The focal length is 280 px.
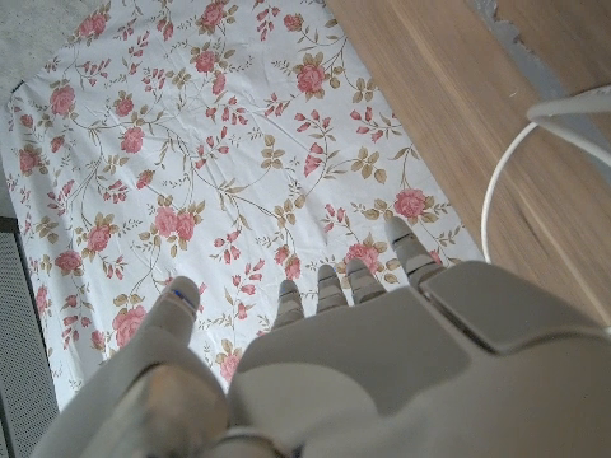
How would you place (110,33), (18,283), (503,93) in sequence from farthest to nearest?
(18,283) → (110,33) → (503,93)

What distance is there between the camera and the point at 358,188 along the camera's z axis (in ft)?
1.63

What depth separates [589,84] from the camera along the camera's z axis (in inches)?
7.29

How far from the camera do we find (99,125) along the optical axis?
2.145ft

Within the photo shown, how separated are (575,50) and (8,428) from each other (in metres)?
1.55

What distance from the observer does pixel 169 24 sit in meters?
0.65

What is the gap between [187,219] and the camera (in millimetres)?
556

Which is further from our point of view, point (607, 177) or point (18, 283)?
point (18, 283)

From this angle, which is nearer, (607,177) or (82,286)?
(607,177)

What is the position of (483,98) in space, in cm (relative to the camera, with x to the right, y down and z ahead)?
(16.5, -11.2, 27.7)

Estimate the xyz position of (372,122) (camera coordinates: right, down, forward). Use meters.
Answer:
(0.116, -0.171, 0.510)

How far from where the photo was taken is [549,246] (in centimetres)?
29.3

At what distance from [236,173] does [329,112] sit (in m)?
0.20

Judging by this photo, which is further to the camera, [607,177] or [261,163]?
[261,163]

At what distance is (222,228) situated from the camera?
536mm

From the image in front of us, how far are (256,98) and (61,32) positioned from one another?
0.74m

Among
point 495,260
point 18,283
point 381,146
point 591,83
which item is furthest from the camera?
point 18,283

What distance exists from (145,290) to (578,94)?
63.0 centimetres

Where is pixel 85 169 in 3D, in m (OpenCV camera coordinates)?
(-0.513, -0.127, 0.633)

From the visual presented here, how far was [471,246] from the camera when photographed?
453 millimetres

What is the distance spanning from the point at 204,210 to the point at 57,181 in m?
0.41

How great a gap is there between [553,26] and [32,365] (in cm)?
159.9

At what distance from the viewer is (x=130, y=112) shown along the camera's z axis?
639 millimetres
